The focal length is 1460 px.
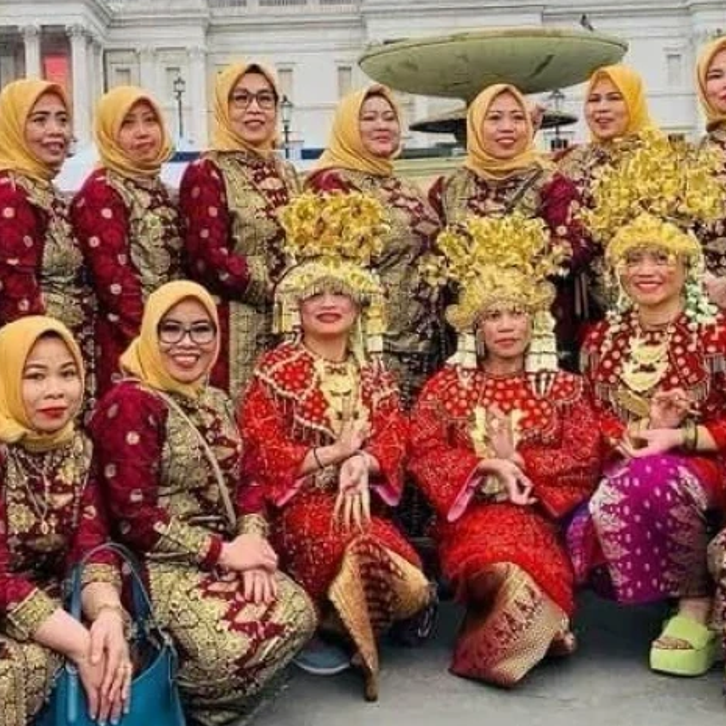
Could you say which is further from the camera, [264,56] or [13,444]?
[264,56]

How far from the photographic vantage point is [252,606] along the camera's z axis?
3.94 metres

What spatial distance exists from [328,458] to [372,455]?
0.47 feet

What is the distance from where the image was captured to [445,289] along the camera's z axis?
5.54 meters

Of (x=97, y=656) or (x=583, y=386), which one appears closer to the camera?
(x=97, y=656)

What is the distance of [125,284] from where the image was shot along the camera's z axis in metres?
4.96

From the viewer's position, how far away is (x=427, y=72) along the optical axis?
35.0 ft

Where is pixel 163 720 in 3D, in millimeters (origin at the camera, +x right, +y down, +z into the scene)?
(-501, 892, 3707)

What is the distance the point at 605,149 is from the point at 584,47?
4.80 metres

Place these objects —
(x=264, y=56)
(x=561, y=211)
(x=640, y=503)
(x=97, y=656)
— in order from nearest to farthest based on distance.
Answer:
1. (x=97, y=656)
2. (x=640, y=503)
3. (x=561, y=211)
4. (x=264, y=56)

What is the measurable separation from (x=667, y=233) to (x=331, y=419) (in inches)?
47.7

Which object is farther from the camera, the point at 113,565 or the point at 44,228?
the point at 44,228

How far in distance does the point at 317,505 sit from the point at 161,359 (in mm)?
719

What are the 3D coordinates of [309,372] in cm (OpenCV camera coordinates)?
(-17, 3, 461)

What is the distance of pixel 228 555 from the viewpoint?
398 centimetres

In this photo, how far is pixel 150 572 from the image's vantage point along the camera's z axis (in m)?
3.96

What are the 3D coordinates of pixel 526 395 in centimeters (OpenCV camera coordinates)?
(52, 10, 469)

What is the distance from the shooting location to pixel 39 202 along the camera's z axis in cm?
489

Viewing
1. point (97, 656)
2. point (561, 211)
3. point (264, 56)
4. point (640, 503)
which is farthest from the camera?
point (264, 56)

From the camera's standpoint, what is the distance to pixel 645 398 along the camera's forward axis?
4647mm

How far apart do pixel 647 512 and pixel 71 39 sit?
4652 cm

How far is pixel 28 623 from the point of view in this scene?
3.44 metres

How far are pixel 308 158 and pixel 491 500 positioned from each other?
23.3 m
